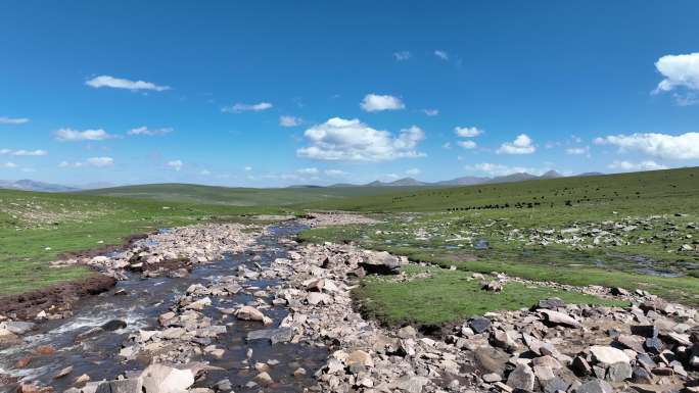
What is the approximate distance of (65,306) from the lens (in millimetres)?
20703

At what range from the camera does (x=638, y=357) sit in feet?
42.8

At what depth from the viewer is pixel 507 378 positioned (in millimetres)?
12594

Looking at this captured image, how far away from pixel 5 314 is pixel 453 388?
65.8 feet

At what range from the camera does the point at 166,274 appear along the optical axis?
29.3m

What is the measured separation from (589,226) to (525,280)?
31047 mm

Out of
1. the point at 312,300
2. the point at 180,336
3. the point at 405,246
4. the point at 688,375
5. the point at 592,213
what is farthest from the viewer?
the point at 592,213

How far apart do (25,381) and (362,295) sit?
47.9 ft

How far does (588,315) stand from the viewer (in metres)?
17.6

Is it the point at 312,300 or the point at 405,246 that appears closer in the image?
the point at 312,300

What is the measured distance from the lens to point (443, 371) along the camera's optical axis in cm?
1338

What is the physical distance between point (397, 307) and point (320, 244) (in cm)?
2608

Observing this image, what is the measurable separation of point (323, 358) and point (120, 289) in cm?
1633

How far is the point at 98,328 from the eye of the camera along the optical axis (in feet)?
58.5

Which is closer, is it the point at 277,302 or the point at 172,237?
the point at 277,302

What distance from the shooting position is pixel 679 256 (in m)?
32.0

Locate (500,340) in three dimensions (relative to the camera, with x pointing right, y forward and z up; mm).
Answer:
(5470, 14906, -5229)

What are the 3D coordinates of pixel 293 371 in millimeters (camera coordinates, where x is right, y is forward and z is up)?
(-1865, 13758, -5852)

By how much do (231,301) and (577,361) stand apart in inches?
652

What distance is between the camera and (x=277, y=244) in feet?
156

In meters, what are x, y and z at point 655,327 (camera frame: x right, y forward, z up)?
(11.09, 14.89, -4.74)

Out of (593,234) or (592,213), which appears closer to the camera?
(593,234)

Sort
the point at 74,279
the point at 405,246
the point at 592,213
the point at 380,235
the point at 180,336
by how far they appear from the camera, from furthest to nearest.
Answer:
1. the point at 592,213
2. the point at 380,235
3. the point at 405,246
4. the point at 74,279
5. the point at 180,336
